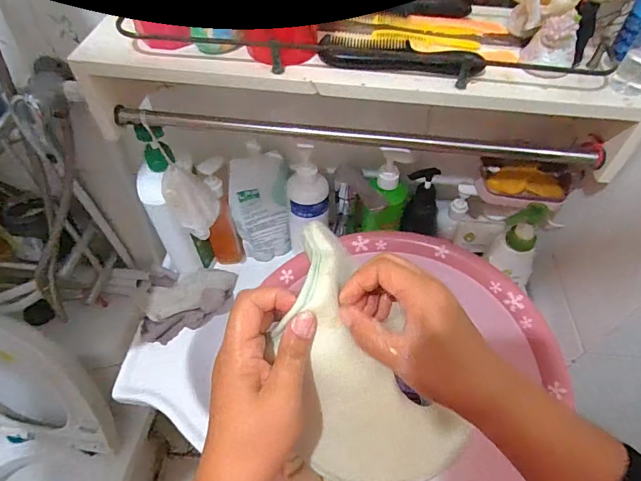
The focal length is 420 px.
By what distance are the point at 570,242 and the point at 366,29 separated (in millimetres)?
427

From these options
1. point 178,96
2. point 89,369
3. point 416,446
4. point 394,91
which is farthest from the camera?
point 89,369

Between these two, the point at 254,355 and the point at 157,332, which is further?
the point at 157,332

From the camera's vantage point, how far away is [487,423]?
26.7 cm

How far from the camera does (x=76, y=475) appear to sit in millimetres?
1167

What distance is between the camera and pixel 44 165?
2.132 ft

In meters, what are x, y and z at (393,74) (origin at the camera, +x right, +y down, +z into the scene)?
(0.078, -0.176, 0.436)

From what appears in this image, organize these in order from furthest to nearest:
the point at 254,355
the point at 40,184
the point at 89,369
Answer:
the point at 89,369 → the point at 40,184 → the point at 254,355

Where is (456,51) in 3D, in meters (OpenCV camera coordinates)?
(0.146, -0.202, 0.435)

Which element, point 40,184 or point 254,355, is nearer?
point 254,355

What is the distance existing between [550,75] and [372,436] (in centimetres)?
40.4

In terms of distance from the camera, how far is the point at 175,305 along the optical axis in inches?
25.85

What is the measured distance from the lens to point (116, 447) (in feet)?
3.12

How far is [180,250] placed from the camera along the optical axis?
0.65m

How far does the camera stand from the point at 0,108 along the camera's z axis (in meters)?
0.61

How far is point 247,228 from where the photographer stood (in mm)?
686

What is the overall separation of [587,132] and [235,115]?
481mm

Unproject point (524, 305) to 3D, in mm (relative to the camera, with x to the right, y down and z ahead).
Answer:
(253, 81, 499)

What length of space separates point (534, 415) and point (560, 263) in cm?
45.5

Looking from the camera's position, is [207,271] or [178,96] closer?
[178,96]

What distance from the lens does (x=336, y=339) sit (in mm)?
299

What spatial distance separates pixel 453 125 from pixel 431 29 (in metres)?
0.15

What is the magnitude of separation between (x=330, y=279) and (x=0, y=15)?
0.56 m
